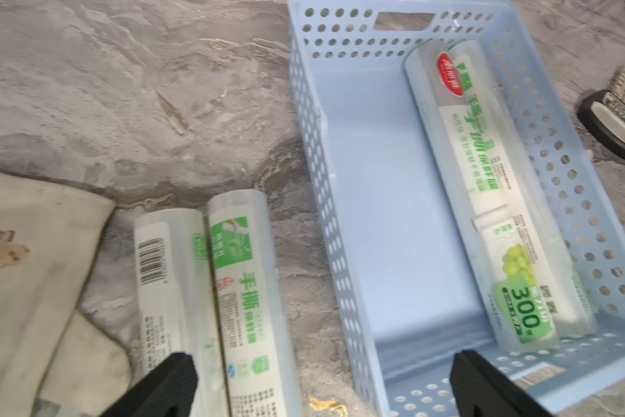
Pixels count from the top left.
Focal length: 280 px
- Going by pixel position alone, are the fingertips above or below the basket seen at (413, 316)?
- In the image, the fingertips are below the basket seen at (413, 316).
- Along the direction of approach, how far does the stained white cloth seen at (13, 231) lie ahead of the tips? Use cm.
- Around 12 cm to go.
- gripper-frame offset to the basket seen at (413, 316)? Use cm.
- It's 8 cm to the right, 12 cm down and 13 cm forward in the gripper's frame.
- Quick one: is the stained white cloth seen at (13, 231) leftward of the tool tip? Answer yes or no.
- Yes
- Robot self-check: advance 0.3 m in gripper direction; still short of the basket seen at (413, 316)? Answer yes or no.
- No
